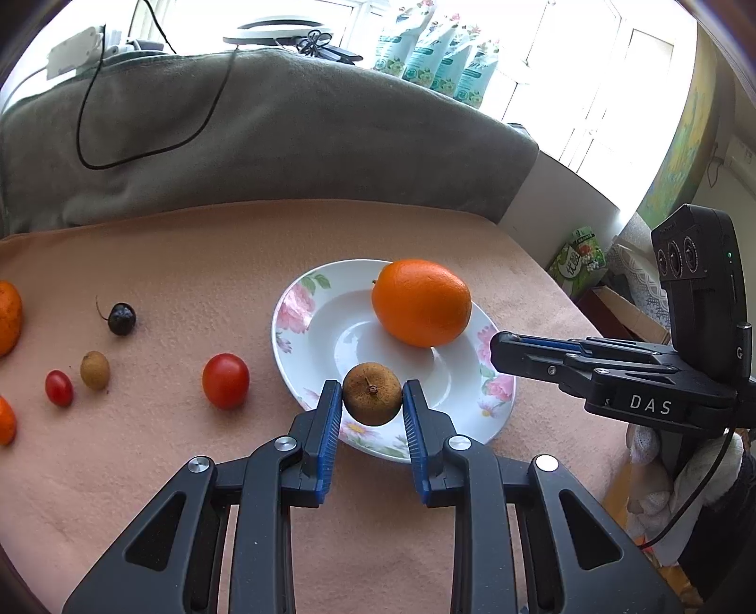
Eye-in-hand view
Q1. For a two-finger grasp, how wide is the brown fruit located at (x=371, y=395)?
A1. 24 mm.

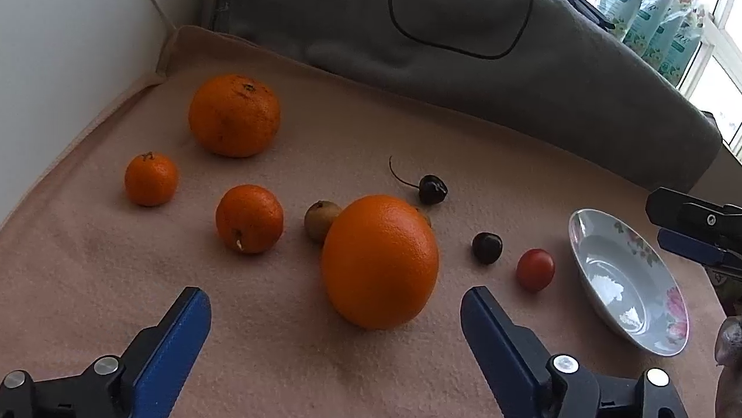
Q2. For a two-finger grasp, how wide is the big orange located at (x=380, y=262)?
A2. 61 mm.

